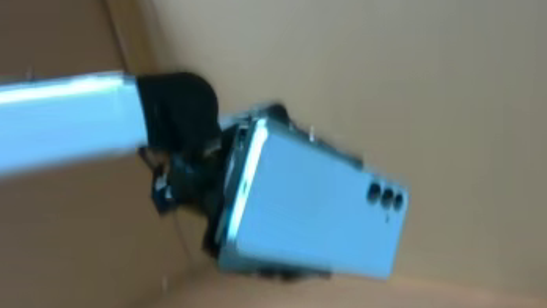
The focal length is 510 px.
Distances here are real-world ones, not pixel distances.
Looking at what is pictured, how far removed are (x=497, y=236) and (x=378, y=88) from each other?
11.42 inches

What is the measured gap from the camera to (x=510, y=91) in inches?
24.95

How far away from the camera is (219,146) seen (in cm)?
43.1

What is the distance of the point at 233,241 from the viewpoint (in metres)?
0.282

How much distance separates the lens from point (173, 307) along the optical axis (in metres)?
0.989

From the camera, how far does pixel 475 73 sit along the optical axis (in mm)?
661

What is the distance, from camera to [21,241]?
93.5cm

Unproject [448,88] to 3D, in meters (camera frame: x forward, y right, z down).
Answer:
(0.699, 0.249, -0.093)

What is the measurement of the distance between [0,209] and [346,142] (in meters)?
0.582

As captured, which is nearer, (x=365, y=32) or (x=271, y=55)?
(x=365, y=32)

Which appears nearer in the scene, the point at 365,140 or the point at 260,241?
the point at 260,241

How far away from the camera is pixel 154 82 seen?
0.415 metres

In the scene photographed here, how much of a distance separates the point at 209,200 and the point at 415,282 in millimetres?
539

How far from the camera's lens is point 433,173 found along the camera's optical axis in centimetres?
76.2

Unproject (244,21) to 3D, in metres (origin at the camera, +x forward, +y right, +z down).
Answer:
(0.954, -0.048, -0.239)

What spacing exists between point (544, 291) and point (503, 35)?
373 mm

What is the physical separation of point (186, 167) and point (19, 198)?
61.6 cm

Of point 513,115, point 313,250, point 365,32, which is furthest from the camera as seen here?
point 365,32

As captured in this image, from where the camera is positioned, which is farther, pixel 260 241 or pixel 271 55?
pixel 271 55

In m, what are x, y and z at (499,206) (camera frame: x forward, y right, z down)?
(0.695, 0.326, 0.076)

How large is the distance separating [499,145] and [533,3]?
0.191 metres

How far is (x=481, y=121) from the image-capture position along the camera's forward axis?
2.221 feet

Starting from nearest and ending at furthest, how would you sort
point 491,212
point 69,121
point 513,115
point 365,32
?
point 69,121, point 513,115, point 491,212, point 365,32
